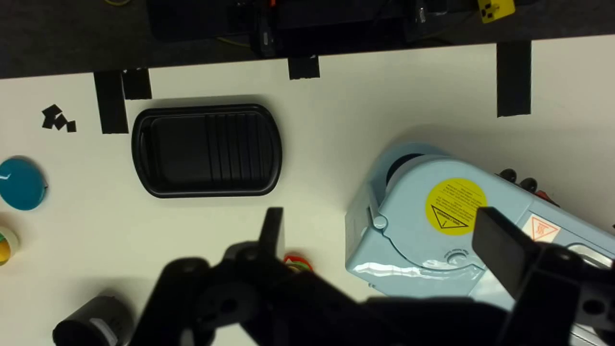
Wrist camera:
Input: In terms of depth, which comes first from the camera: pixel column 292, row 286 or pixel column 509, row 122?
Output: Pixel column 292, row 286, it seems.
Input: For this image, determine the depth of pixel column 394, row 91. (Unit: centimetres)
Output: About 57.0 centimeters.
Input: Tell me the distance from the viewpoint to pixel column 254, row 118. (Unit: centimetres)
Output: 59.7 centimeters from the camera.
Input: Pixel column 573, row 160 — depth? (Unit: centimetres)
Output: It's 56.4 centimeters away.
Input: Judging from the image, how far is pixel column 254, row 118 from pixel column 177, row 182? (Unit: centimetres)
Output: Somewhere around 18.8 centimeters.
Input: Depth to pixel column 177, row 182, please. (Unit: centimetres)
Output: 63.9 centimeters.
Input: What is the distance between pixel column 509, row 122 and pixel column 573, row 160, measured point to point? (Unit: centimetres)
Output: Looks like 12.1 centimeters.
Input: distance from camera to pixel column 140, row 129? (Unit: centimetres)
Output: That's 60.8 centimeters.
